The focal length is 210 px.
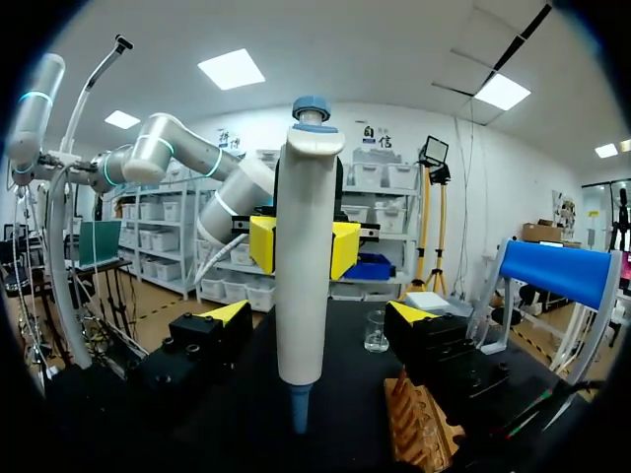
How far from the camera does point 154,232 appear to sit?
233.1 cm

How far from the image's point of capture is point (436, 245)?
7.315 ft

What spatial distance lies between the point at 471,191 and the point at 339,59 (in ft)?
7.357

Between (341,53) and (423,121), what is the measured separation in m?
1.428

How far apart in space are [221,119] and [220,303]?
2594mm

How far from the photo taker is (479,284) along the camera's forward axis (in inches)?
85.38

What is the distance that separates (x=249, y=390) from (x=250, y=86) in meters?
2.742

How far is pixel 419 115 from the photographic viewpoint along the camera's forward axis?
2230 mm

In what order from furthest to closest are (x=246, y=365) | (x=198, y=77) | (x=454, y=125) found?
(x=454, y=125) → (x=198, y=77) → (x=246, y=365)

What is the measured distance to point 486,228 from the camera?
2.149m

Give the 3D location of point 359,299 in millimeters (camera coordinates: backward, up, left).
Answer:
(-1903, -656, -380)

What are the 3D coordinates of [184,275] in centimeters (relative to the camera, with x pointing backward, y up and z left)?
(-211.0, -54.3, 164.2)

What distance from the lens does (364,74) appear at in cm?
173.0

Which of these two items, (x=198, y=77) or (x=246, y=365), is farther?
(x=198, y=77)

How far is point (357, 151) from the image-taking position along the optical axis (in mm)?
2347

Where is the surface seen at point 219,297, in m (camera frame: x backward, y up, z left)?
(-2.036, -0.735, 1.113)

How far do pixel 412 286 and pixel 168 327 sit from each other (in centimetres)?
232.9

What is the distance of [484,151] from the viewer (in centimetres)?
211.4

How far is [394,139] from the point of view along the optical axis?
2289 mm

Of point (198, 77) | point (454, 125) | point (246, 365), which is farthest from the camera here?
point (454, 125)

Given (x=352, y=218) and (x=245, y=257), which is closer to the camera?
(x=352, y=218)

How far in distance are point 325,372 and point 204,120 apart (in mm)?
3572

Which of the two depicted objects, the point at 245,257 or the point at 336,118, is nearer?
the point at 245,257
